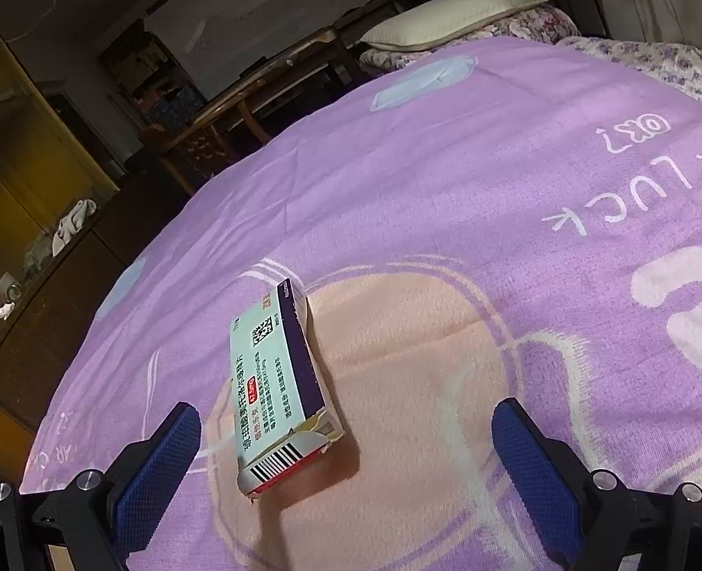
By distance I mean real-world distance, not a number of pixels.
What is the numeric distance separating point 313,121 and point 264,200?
0.23 meters

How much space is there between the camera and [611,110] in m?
0.17

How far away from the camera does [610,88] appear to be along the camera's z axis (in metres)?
0.19

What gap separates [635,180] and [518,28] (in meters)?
1.20

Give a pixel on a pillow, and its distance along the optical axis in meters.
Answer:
[457,17], 0.916 meters

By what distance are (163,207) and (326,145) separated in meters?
1.12

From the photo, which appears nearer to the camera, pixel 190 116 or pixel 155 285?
pixel 155 285

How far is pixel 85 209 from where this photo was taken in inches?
33.05

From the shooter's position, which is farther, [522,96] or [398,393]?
[522,96]

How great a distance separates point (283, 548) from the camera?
10.4 centimetres

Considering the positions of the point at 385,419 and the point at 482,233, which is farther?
the point at 482,233

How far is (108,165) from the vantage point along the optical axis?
206.2 centimetres

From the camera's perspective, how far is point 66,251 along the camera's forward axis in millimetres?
688

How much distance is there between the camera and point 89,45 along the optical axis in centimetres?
218.0

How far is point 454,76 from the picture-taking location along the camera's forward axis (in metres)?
0.36

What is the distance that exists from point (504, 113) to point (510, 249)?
150 mm

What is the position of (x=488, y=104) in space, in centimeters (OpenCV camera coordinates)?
(11.5, -15.3, 26.0)

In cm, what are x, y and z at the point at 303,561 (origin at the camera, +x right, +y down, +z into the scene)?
(-1.6, 9.5, 9.7)
